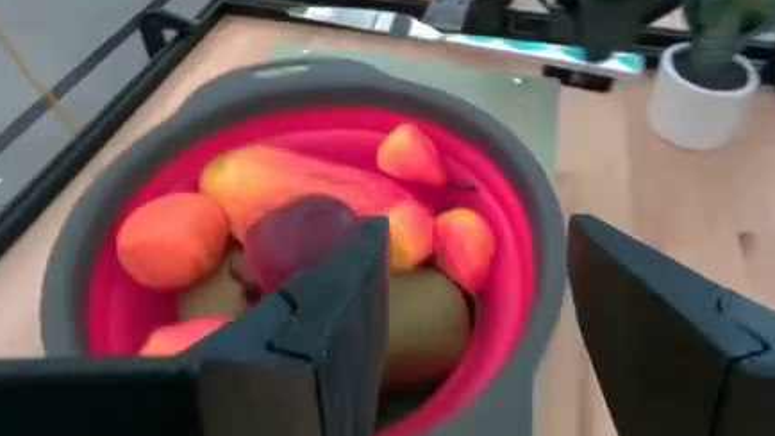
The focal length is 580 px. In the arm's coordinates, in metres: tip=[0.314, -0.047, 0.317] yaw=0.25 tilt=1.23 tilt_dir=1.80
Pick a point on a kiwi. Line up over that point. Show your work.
Kiwi: at (427, 333)
Where the gripper would land: below the image
Offset right in the image ≈ -0.002 m
Offset up in the image ≈ 0.057 m
Image right, in the arm's axes = (cos(yaw), sin(yaw)) = (cos(0.25), sin(0.25)) = (0.969, 0.247)
Image up, in the arm's axes = (-sin(yaw), cos(yaw)) = (-0.247, 0.969)
Move = offset right × image right + offset up × image up = -0.002 × (0.969, 0.247) + 0.057 × (-0.247, 0.969) = (-0.016, 0.055) m
New position = tip + move = (0.314, -0.047) + (-0.016, 0.055) = (0.298, 0.008) m
Distance to move = √((-0.016)² + 0.055²) = 0.057 m
Lined up already (within 0.02 m)? 0.057 ≥ 0.02, so no
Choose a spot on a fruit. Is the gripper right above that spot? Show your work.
Fruit: at (174, 233)
Where the gripper would land: below the image
Offset right in the image ≈ -0.104 m
Offset up in the image ≈ 0.081 m
Image right, in the arm's axes = (cos(yaw), sin(yaw)) = (cos(0.25), sin(0.25)) = (0.969, 0.247)
Image up, in the arm's axes = (-sin(yaw), cos(yaw)) = (-0.247, 0.969)
Move = offset right × image right + offset up × image up = -0.104 × (0.969, 0.247) + 0.081 × (-0.247, 0.969) = (-0.121, 0.053) m
New position = tip + move = (0.314, -0.047) + (-0.121, 0.053) = (0.193, 0.006) m
Distance to move = √((-0.121)² + 0.053²) = 0.132 m
Lined up (within 0.02 m)? 0.132 ≥ 0.02, so no
